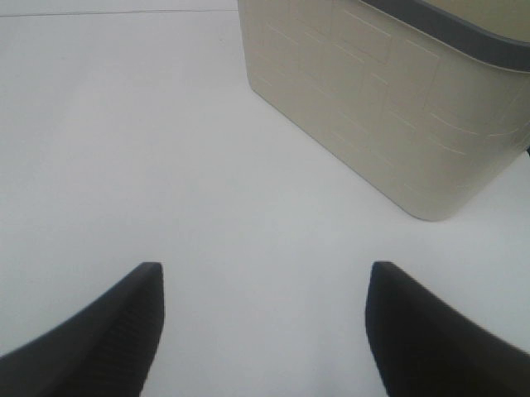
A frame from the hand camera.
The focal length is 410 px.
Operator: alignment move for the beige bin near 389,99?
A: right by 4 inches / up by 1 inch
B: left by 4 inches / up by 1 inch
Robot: A
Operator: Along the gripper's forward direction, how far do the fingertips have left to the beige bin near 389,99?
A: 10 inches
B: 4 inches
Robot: A
